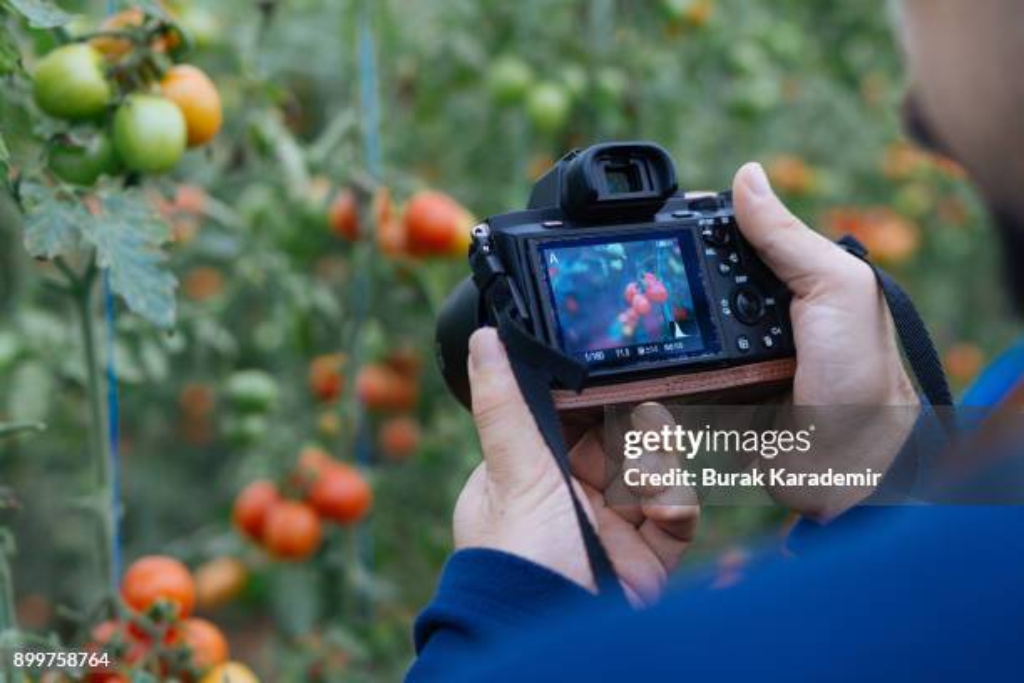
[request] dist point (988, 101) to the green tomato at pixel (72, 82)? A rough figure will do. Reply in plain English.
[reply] That's roughly 0.6 meters.
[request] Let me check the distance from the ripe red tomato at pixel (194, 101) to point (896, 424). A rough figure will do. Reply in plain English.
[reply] Straight line: 0.5 meters.
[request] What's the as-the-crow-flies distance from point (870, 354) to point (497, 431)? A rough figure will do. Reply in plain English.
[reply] 0.3 meters
